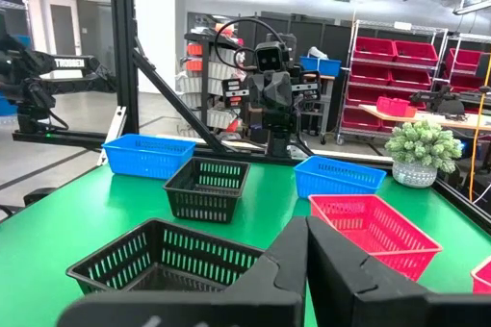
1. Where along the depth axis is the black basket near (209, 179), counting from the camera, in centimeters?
56.8 centimeters
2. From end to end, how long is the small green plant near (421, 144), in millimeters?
137 millimeters
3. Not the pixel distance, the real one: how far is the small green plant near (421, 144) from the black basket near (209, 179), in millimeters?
422 millimeters
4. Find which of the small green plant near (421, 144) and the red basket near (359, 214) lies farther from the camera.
the small green plant
